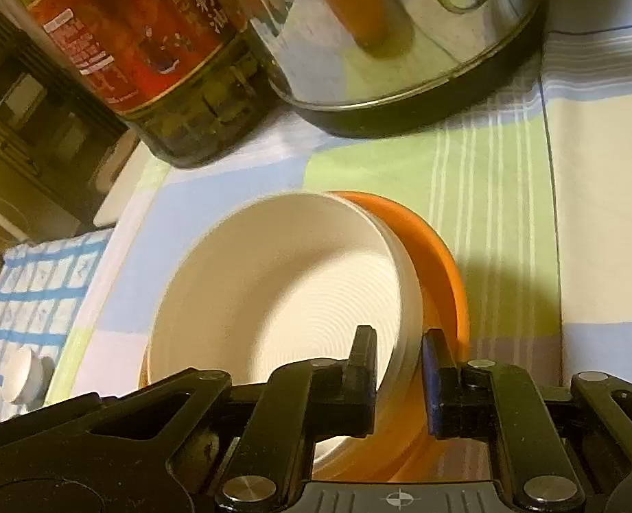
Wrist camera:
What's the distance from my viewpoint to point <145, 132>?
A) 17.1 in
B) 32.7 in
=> A
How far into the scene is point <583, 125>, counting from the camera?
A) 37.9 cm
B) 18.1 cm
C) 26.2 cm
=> C
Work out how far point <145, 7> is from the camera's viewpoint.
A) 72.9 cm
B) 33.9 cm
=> B
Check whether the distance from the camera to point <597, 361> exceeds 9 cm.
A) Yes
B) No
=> A
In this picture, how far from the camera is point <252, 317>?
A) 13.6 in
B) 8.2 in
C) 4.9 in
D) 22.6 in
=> B
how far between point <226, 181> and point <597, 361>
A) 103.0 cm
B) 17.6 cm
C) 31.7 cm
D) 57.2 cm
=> C
